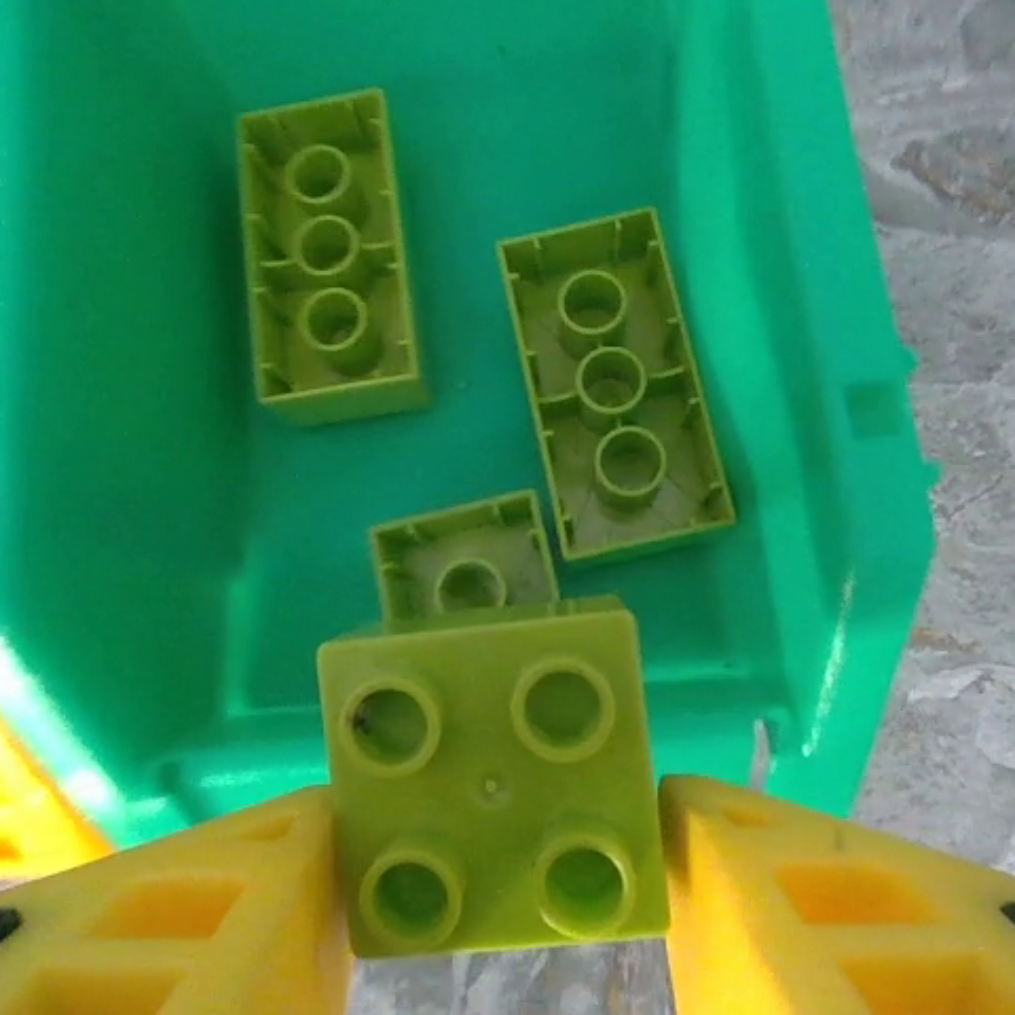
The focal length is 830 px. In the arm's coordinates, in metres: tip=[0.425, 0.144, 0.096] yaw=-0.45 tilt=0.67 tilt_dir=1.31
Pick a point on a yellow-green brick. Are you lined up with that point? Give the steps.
Yellow-green brick: pixel (487, 783)
Spot straight below the gripper: (509, 821)
Offset right in the image ~ 0.001 m
Offset up in the image ~ 0.006 m
Image right, in the arm's axes = (cos(yaw), sin(yaw)) = (cos(-0.45), sin(-0.45)) = (0.900, -0.435)
Image up, in the arm's axes = (-sin(yaw), cos(yaw)) = (0.435, 0.900)
Move = offset right * image right + offset up * image up = 0.001 * (0.900, -0.435) + 0.006 * (0.435, 0.900) = (0.004, 0.005) m
Goal = tip + move = (0.425, 0.144) + (0.004, 0.005) = (0.429, 0.149) m
Length of the move = sqrt(0.004**2 + 0.005**2) = 0.006 m
Lined up (within 0.02 m)? 0.006 < 0.02, so yes
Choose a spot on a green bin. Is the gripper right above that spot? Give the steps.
Green bin: pixel (815, 421)
Spot straight below the gripper: (509, 821)
Offset right in the image ~ 0.038 m
Offset up in the image ~ 0.045 m
Image right, in the arm's axes = (cos(yaw), sin(yaw)) = (cos(-0.45), sin(-0.45)) = (0.900, -0.435)
Image up, in the arm's axes = (-sin(yaw), cos(yaw)) = (0.435, 0.900)
Move = offset right * image right + offset up * image up = 0.038 * (0.900, -0.435) + 0.045 * (0.435, 0.900) = (0.054, 0.024) m
Goal = tip + move = (0.425, 0.144) + (0.054, 0.024) = (0.479, 0.168) m
Length of the move = sqrt(0.054**2 + 0.024**2) = 0.059 m
Lined up (within 0.02 m)? 0.059 >= 0.02, so no
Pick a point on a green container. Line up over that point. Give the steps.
Green container: pixel (802, 316)
Spot straight below the gripper: (509, 821)
Offset right in the image ~ 0.037 m
Offset up in the image ~ 0.058 m
Image right, in the arm's axes = (cos(yaw), sin(yaw)) = (cos(-0.45), sin(-0.45)) = (0.900, -0.435)
Image up, in the arm's axes = (-sin(yaw), cos(yaw)) = (0.435, 0.900)
Move = offset right * image right + offset up * image up = 0.037 * (0.900, -0.435) + 0.058 * (0.435, 0.900) = (0.059, 0.036) m
Goal = tip + move = (0.425, 0.144) + (0.059, 0.036) = (0.484, 0.180) m
Length of the move = sqrt(0.059**2 + 0.036**2) = 0.069 m
Lined up before moving (within 0.02 m)? 0.069 >= 0.02, so no
